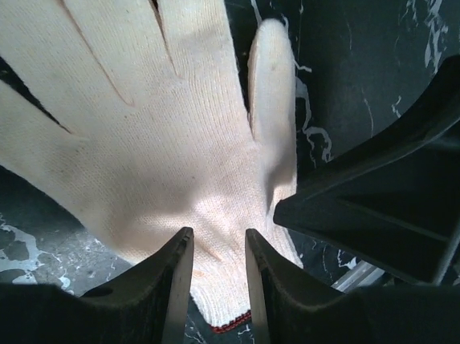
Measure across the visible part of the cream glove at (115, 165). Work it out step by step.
Actual span ≈ 14.8 cm
Opposite edges: (3, 165), (295, 165)
Span in pixels = 295 - 3 = 292 px
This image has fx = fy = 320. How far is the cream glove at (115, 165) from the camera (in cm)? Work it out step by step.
Distance = focal length * actual span / span in pixels = 320 * 14.8 / 292 = 16.2 cm
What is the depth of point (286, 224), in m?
0.169
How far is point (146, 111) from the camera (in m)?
0.143
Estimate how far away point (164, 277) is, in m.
0.087
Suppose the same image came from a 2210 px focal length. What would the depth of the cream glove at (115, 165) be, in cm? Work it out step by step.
Distance = focal length * actual span / span in pixels = 2210 * 14.8 / 292 = 112.0 cm
